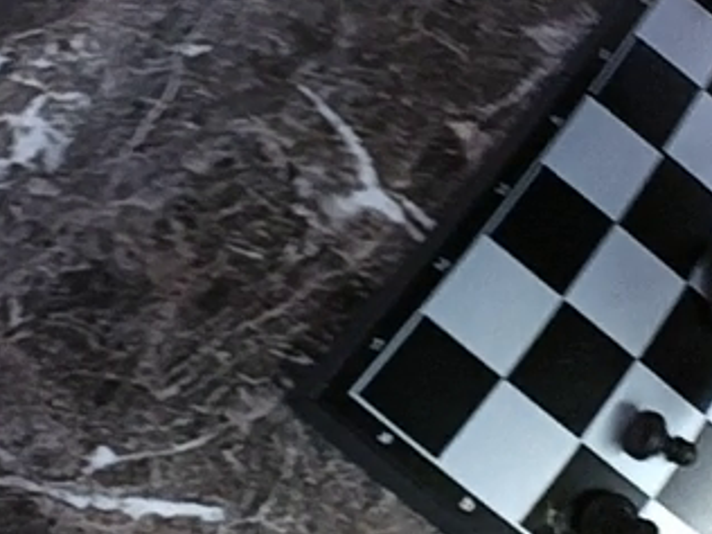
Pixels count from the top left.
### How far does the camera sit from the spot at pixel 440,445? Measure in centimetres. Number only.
22.5

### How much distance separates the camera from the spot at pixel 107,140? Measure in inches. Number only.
9.9

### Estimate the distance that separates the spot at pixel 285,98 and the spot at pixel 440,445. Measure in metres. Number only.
0.126

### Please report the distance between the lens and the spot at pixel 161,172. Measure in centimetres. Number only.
25.1

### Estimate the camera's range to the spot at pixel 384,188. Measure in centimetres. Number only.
25.6

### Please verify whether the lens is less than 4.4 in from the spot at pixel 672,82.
Nope.

